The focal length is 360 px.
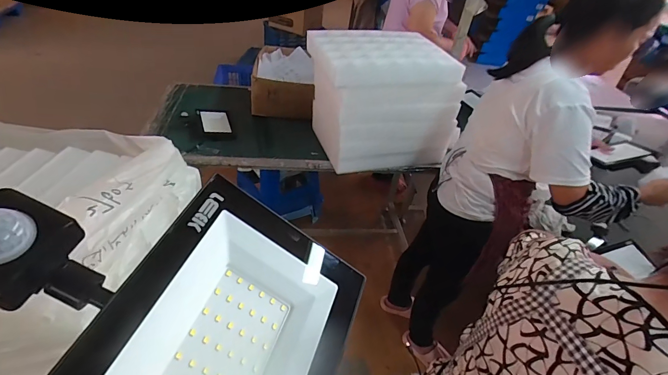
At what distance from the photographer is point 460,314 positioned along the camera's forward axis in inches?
52.52

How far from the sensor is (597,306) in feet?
1.674

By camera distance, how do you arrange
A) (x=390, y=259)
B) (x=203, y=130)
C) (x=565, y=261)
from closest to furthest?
(x=565, y=261) < (x=203, y=130) < (x=390, y=259)

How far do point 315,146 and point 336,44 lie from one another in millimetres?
393

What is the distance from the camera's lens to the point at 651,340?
47.1 cm

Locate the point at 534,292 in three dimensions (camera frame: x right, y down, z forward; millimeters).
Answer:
(321, 167, 577)

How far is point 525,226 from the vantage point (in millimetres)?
1097

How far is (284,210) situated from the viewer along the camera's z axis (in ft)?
6.409

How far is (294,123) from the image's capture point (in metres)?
1.517

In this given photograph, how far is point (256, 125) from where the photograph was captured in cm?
146.9

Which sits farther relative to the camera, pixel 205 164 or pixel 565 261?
pixel 205 164

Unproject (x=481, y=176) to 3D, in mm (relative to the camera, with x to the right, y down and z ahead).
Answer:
(412, -32, 1010)

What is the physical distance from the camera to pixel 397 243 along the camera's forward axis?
6.950 feet

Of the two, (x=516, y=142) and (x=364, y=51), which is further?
(x=364, y=51)

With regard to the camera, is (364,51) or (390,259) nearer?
(364,51)

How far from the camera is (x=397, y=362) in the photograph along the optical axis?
1.546 metres

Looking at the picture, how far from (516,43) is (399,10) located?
1.021 metres

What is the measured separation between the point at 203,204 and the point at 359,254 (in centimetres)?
180.9

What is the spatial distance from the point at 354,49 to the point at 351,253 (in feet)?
3.714

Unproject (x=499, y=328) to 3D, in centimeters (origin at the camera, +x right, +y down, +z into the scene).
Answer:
(27.9, 23.8, 60.9)

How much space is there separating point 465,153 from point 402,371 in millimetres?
989

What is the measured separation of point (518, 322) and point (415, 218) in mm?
1738

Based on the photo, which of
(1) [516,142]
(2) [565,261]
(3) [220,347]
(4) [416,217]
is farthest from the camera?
(4) [416,217]
